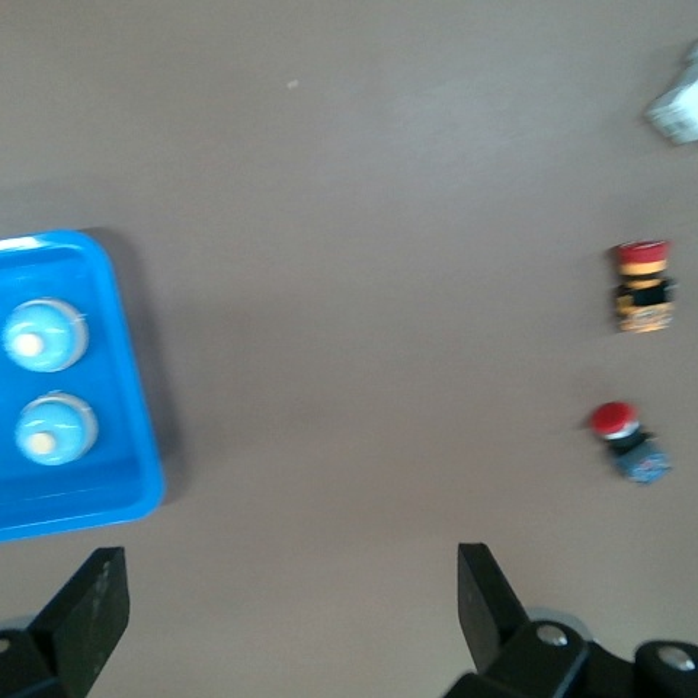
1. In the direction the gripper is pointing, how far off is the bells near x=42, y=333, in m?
0.306
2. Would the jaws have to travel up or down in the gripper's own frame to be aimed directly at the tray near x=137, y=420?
down
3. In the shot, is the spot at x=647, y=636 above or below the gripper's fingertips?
below
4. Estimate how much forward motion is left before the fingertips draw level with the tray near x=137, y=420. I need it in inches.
12.8
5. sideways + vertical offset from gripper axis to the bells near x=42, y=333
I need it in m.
0.222 to the left / 0.039 up
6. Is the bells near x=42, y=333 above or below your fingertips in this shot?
above
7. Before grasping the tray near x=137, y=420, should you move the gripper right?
no
